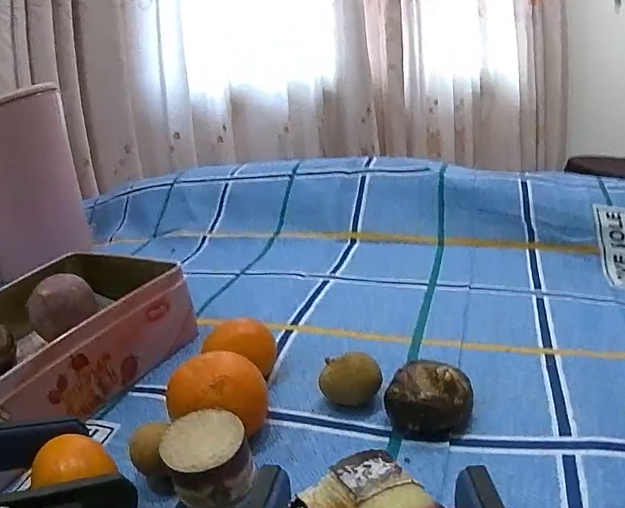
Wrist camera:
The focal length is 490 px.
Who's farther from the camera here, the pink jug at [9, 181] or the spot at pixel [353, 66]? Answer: The spot at pixel [353, 66] is more distant.
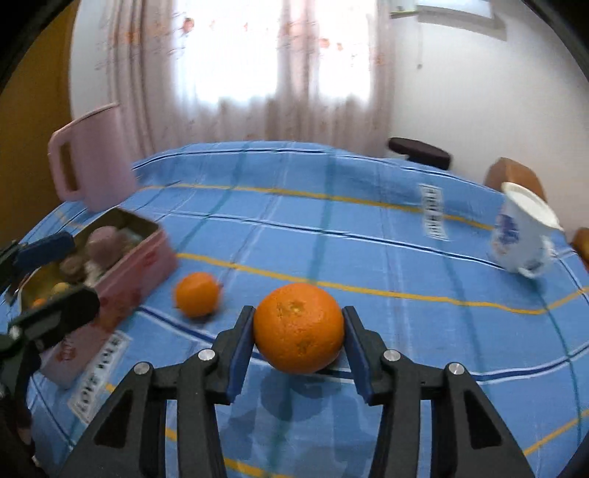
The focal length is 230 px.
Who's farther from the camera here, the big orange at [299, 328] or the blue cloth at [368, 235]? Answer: The blue cloth is more distant.
